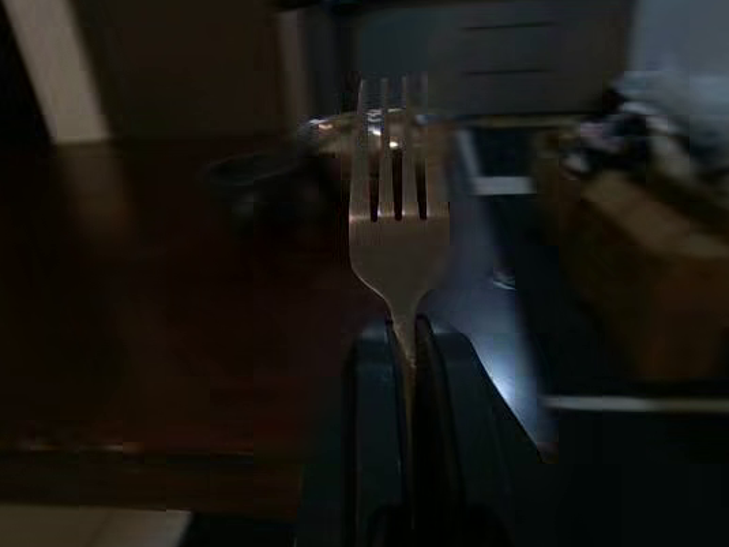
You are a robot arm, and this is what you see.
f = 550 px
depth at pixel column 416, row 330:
101 millimetres
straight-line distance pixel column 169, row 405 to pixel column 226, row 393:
32 millimetres
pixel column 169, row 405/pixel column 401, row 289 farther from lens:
pixel column 169, row 405
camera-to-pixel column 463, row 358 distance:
88 millimetres
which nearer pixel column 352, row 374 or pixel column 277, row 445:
pixel column 352, row 374
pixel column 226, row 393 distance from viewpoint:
309 millimetres
